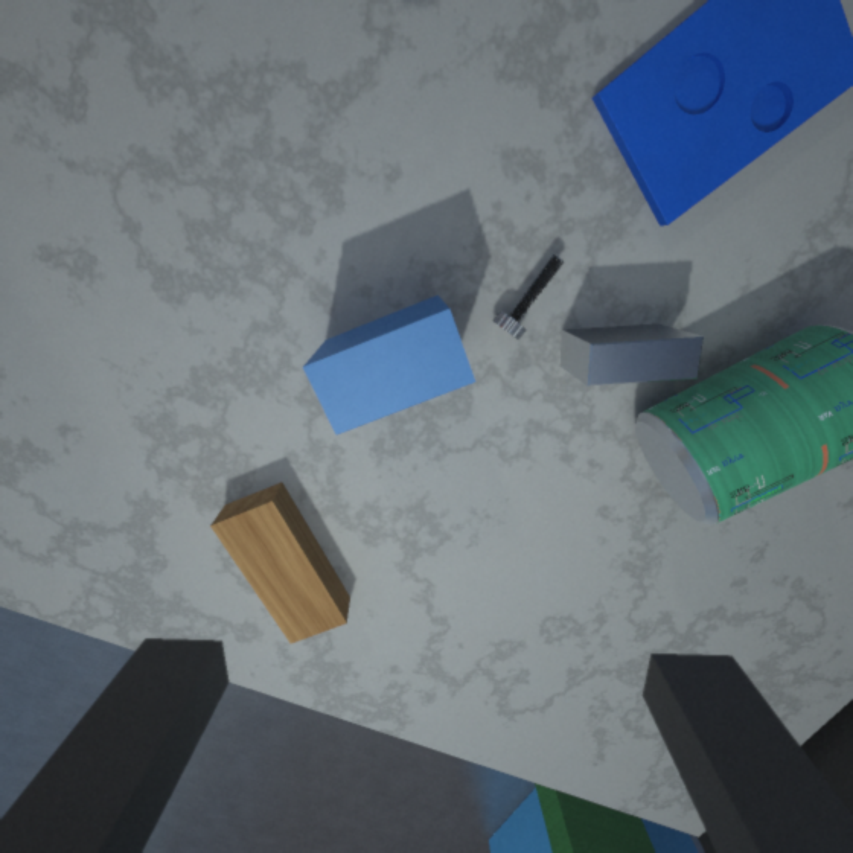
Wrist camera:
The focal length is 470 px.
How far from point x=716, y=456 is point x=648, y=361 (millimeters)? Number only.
59
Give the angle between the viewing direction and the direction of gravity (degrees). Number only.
21
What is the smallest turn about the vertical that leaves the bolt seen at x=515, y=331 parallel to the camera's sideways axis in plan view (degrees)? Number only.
55
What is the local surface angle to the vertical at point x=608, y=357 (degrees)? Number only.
90
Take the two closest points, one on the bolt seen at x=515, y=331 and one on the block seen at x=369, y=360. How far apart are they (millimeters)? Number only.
24
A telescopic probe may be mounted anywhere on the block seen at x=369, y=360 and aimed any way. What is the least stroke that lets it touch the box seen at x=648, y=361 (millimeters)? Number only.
62
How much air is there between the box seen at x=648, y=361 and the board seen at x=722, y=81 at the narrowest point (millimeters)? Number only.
54
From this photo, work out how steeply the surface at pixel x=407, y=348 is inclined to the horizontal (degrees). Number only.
0
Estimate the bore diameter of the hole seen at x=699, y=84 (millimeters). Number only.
26
